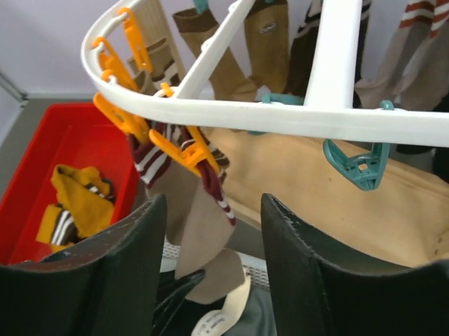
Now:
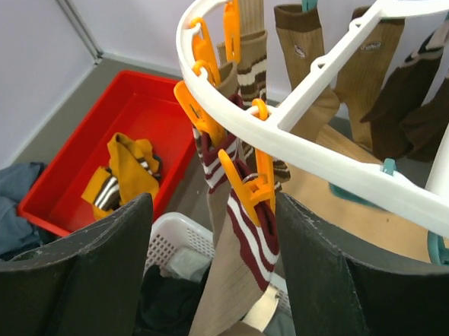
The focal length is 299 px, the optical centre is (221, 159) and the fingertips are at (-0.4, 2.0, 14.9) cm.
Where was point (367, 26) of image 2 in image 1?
[241, 5]
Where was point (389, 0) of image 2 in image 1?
out of view
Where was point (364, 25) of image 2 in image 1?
[237, 5]
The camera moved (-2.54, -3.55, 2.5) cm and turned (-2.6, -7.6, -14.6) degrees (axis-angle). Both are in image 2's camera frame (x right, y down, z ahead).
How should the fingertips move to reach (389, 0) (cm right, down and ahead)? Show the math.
Match in image 1: out of view, so can't triangulate
Depth by eye ≈ 23.2 cm
Right of the camera ≈ 13.2 cm
Down from the camera ≈ -12.5 cm
From the fingertips = (right, down, depth) − fingertips = (13.2, -12.5, 23.2) − (-0.4, 2.0, 14.9) = (13.6, -14.5, 8.3) cm
Between the fingers? no
